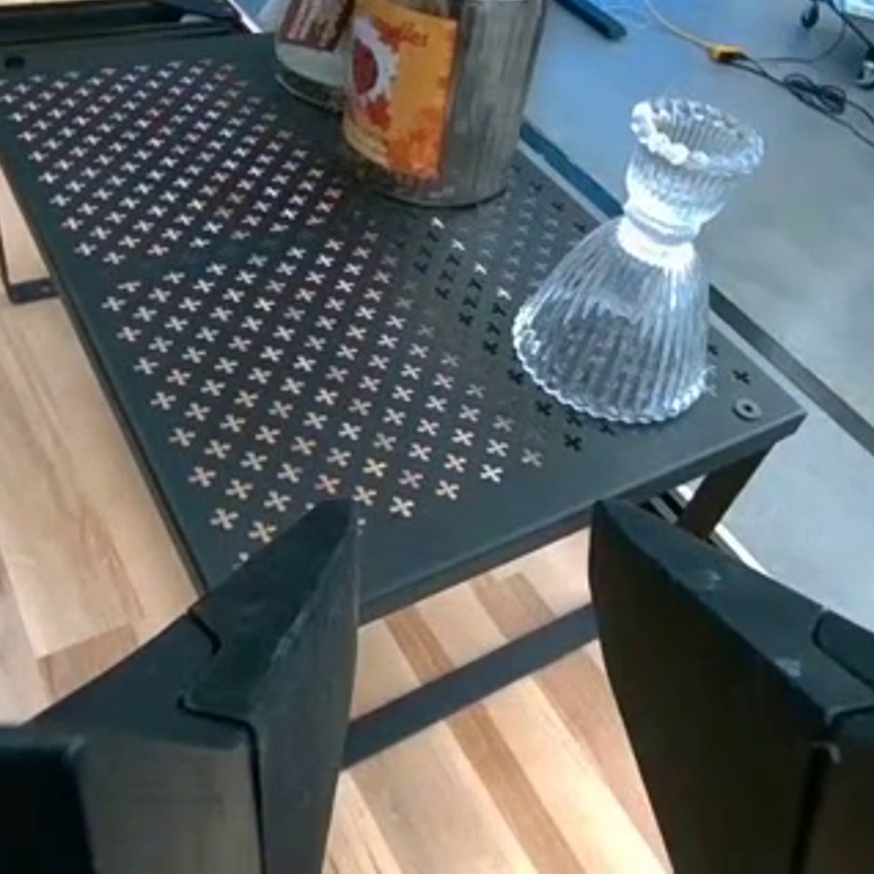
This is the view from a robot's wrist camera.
From one end to the other, the orange label near (402, 39) is roughly 6.1 cm.
The black perforated stand near (292, 306) is at a depth of 30.9 cm.
A straight line from the orange label near (402, 39) to the black perforated stand near (292, 306) would be 10.6 cm long.
The distance between the lens and the orange label near (402, 39) is 32.3 cm.
